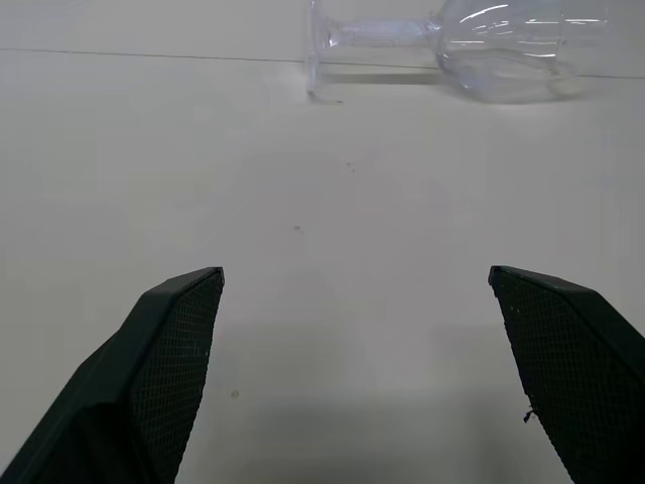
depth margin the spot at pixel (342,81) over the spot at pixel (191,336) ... 17.3 cm
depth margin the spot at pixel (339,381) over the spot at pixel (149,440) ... 6.4 cm
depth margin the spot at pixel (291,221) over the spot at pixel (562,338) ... 11.0 cm
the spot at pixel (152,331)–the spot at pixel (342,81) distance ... 22.6 cm
